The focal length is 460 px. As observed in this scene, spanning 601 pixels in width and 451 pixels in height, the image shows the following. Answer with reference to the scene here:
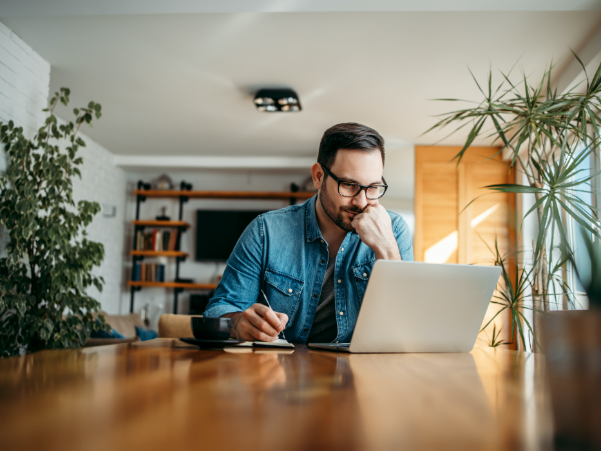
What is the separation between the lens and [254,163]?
5887 millimetres

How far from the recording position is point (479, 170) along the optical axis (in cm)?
519

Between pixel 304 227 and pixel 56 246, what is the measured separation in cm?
250

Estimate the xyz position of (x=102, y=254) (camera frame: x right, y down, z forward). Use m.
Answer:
(-1.36, 0.20, 3.15)

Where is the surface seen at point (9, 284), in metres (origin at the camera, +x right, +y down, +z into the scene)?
(-1.75, 0.35, 2.76)

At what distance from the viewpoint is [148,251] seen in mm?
6025

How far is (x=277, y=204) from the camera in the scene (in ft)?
20.5

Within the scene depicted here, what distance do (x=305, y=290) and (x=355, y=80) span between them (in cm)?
263

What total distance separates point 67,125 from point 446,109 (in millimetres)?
3103

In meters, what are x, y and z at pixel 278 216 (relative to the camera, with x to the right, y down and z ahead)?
(-0.08, -0.03, 1.59)

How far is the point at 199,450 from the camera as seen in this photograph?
27 centimetres

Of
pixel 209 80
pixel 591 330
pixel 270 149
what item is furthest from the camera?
pixel 270 149

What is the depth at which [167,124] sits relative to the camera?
4716mm

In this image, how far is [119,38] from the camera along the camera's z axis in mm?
3114

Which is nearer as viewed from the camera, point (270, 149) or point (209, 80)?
point (209, 80)

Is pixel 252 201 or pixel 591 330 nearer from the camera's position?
pixel 591 330

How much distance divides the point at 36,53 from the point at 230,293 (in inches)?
116

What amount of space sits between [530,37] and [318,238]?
240 centimetres

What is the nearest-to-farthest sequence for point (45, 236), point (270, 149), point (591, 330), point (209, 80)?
point (591, 330) < point (45, 236) < point (209, 80) < point (270, 149)

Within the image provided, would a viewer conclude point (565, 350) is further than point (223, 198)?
No

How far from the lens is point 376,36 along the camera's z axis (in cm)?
302

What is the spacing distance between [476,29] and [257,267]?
2.34 meters

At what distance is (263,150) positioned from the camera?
219 inches
